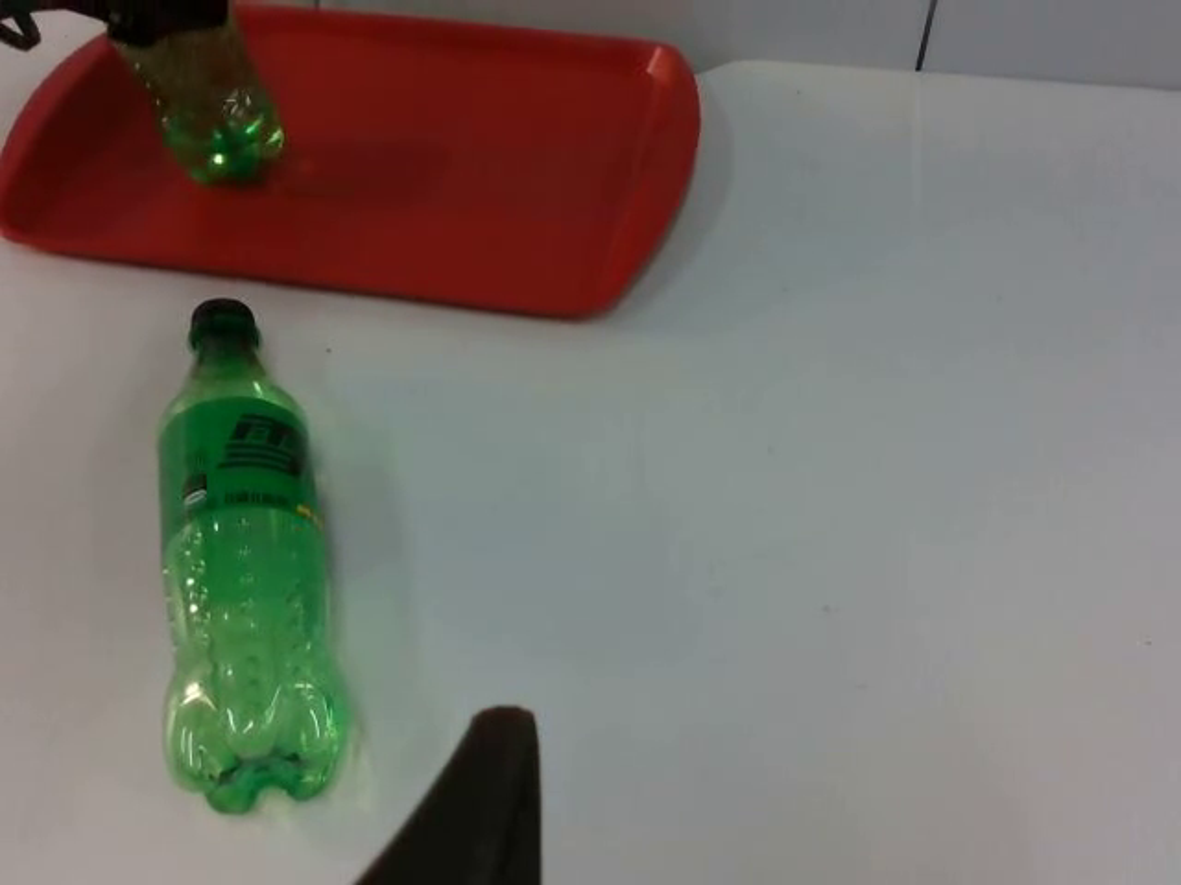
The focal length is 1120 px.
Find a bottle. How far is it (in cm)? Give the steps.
Location: (255, 718)
Opposite edges: (163, 558), (325, 554)
Apparent size = √((325 − 163)² + (558 − 554)²) = 162 px
Physical size ≈ 5.9 cm
Distance from the camera = focal length × physical size / apparent size = 1120 × 5.9 / 162 = 40.8 cm
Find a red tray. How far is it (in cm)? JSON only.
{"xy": [469, 165], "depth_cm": 65.6}
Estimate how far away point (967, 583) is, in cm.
47.1
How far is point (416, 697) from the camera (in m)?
0.439
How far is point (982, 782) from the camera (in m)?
0.415
